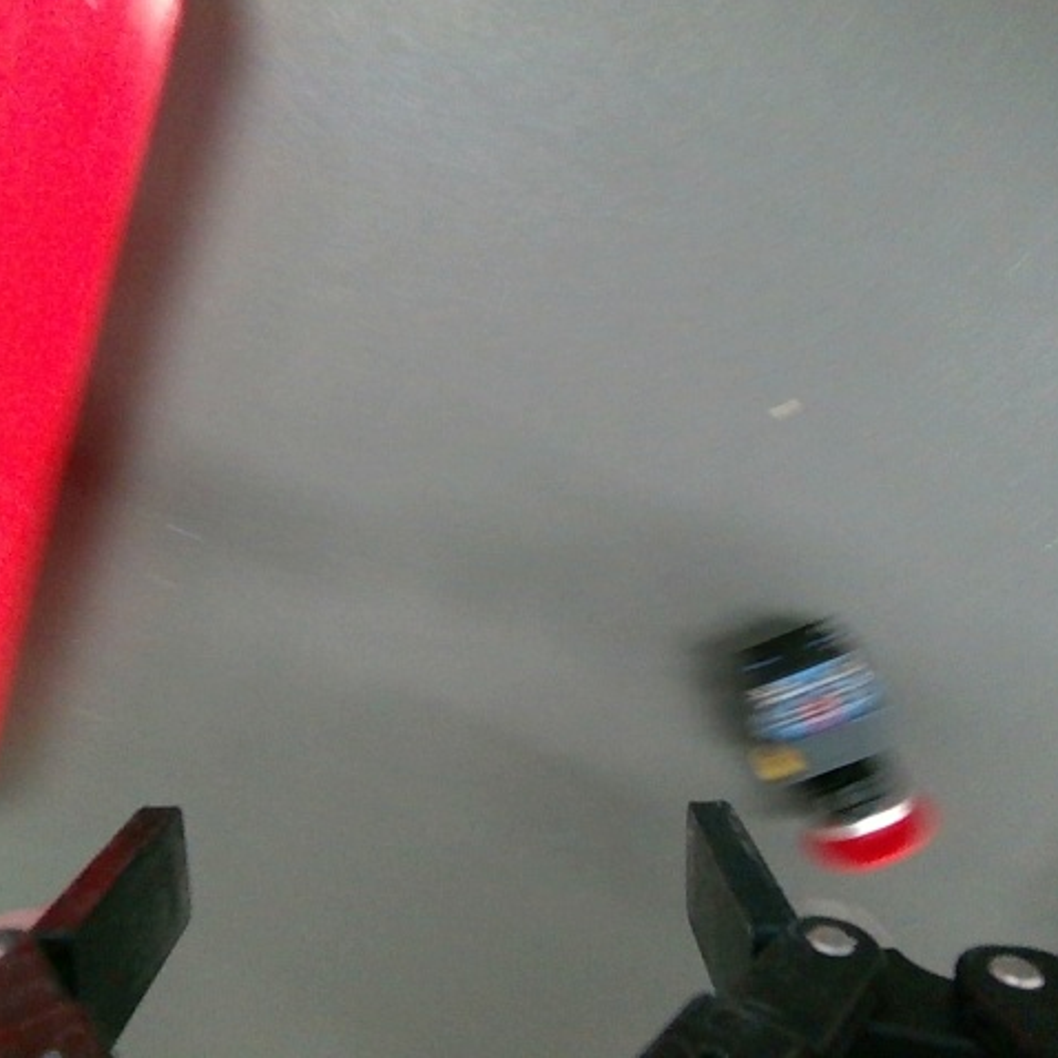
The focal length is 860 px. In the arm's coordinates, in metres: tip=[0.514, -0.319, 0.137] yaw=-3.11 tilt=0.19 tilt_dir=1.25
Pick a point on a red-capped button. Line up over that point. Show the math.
Red-capped button: pixel (822, 738)
Where the gripper would land: (490, 606)
Offset right in the picture ≈ 0.108 m
Offset up in the picture ≈ -0.035 m
Picture right, in the arm's axes = (cos(yaw), sin(yaw)) = (cos(-3.11), sin(-3.11)) = (-1.000, -0.032)
Picture up, in the arm's axes = (-sin(yaw), cos(yaw)) = (0.032, -1.000)
Move = offset right · picture right + offset up · picture up = 0.108 · (-1.000, -0.032) + (-0.035) · (0.032, -1.000) = (-0.109, 0.032) m
Goal = tip + move = (0.514, -0.319) + (-0.109, 0.032) = (0.405, -0.287) m
Distance to move = √((-0.109)² + 0.032²) = 0.114 m
Lined up to begin with (within 0.02 m)? 0.114 ≥ 0.02, so no
